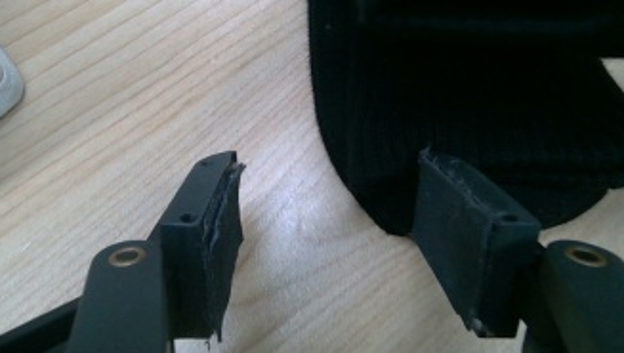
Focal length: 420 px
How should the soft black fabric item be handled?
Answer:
Pinch a fold gently
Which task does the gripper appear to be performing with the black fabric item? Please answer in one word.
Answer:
Grasping
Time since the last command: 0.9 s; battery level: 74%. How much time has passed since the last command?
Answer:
0.9 s has passed since the last command.
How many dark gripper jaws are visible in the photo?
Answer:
Two jaws
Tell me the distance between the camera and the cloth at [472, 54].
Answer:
roughly 11.6 cm
